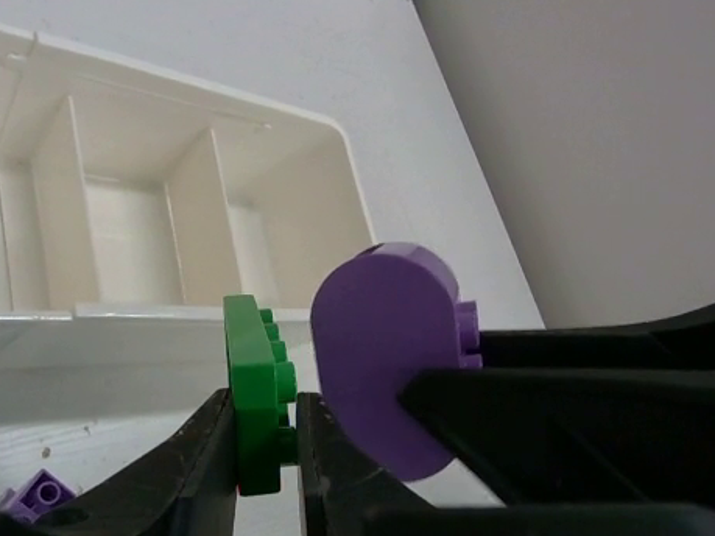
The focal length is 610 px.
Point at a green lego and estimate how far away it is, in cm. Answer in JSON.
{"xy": [260, 371], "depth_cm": 13.1}
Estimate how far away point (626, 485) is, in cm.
13.9
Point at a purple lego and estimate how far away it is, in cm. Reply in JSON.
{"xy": [388, 317], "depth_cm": 15.6}
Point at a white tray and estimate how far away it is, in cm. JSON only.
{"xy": [77, 197], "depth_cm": 30.0}
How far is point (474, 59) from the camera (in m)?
0.769
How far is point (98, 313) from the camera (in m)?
0.251
